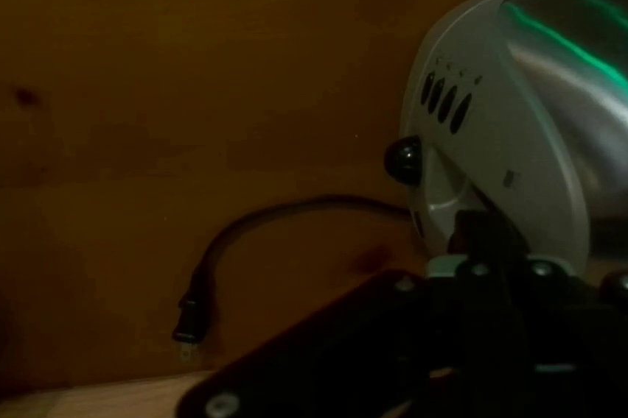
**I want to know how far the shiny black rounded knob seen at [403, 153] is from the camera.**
The shiny black rounded knob seen at [403, 153] sits about 25.3cm away.

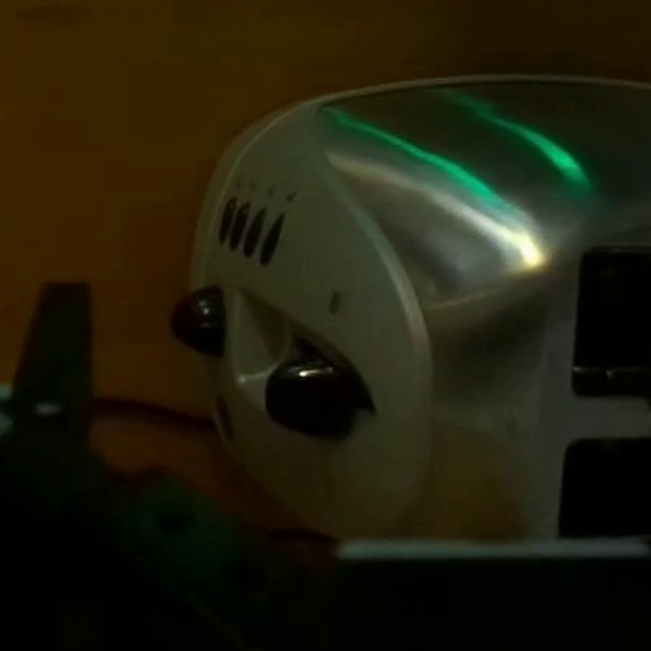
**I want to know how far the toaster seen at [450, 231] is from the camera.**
The toaster seen at [450, 231] sits about 27.3cm away.

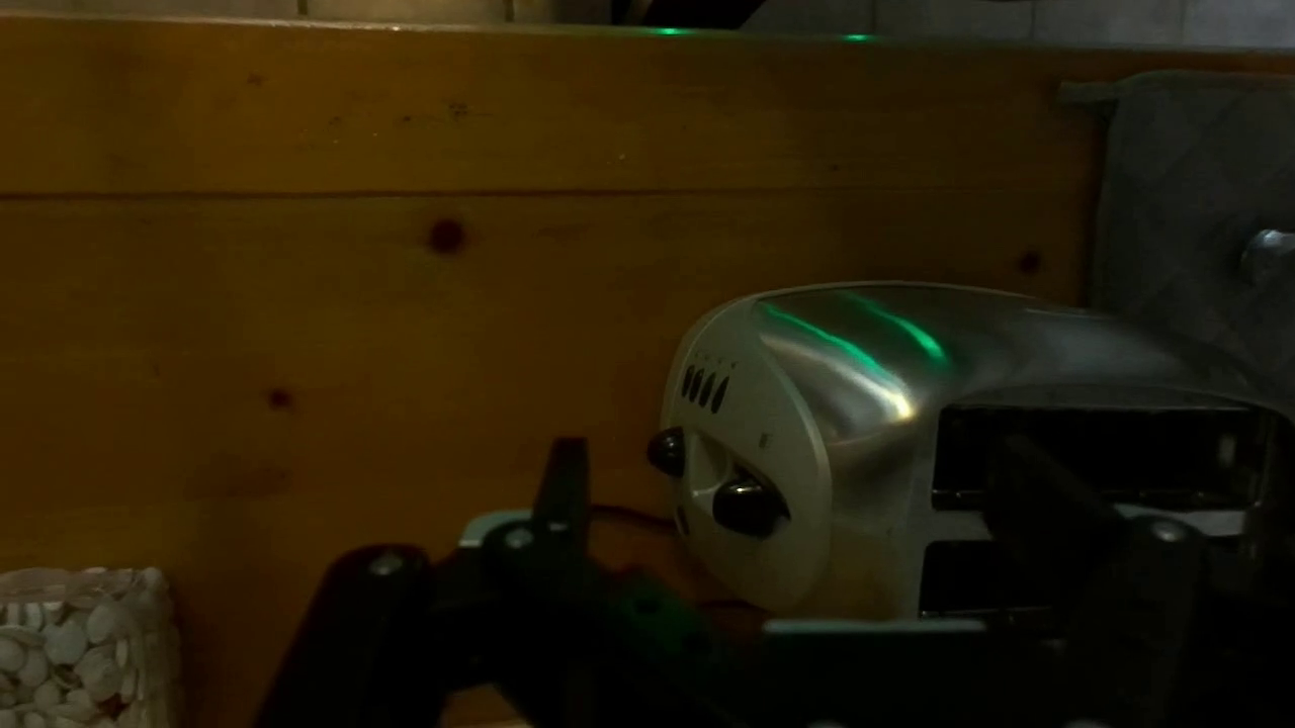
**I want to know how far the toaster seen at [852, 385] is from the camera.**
The toaster seen at [852, 385] sits about 27.3cm away.

